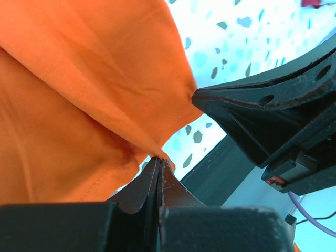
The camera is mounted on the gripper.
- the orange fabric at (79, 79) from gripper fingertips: 8 cm
